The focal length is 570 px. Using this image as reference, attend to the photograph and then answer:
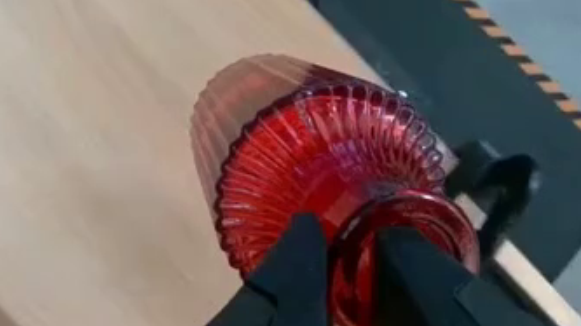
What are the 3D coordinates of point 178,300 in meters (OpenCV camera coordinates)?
(-0.049, 0.060, 0.250)

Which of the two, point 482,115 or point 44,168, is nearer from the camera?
point 44,168

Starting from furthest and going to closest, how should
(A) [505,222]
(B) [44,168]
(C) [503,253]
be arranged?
(C) [503,253] → (A) [505,222] → (B) [44,168]

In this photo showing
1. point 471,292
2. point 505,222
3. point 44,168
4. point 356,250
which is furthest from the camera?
point 505,222

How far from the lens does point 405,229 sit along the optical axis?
0.095 metres

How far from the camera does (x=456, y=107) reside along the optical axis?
4.370 feet

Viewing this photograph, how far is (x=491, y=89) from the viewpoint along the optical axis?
135.6 cm

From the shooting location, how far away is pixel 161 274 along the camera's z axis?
25.0cm

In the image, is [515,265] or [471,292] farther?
[515,265]

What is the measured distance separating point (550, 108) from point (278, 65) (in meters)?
1.378

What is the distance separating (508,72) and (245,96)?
135.9 centimetres

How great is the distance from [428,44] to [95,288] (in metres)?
1.222

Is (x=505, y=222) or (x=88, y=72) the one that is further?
(x=505, y=222)

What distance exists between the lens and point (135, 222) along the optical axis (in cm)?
25.2

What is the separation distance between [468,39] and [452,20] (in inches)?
2.39

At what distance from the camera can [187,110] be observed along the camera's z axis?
0.261m

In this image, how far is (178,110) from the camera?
26.1 centimetres

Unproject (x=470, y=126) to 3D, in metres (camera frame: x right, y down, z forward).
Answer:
(0.425, -0.087, 1.331)

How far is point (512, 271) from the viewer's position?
40.7cm

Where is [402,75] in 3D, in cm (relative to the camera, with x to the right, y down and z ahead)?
(26.3, -20.5, 131.9)

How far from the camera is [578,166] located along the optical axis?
1.362 meters

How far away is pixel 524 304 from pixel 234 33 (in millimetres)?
290

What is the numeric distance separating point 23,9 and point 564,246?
4.418 feet
